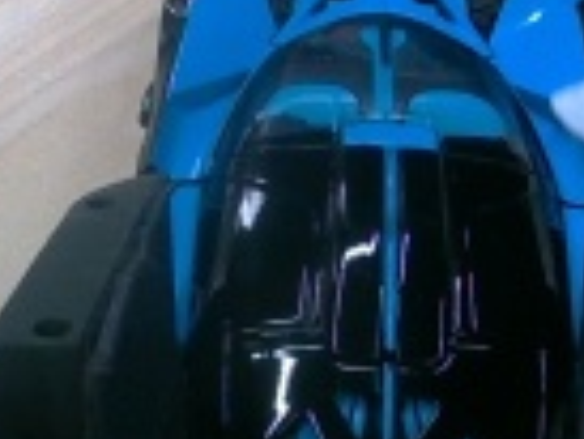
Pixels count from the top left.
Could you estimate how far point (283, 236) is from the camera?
9.3 cm
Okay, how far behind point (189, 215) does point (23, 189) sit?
4.4 cm
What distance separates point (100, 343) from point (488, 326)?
3.8 cm
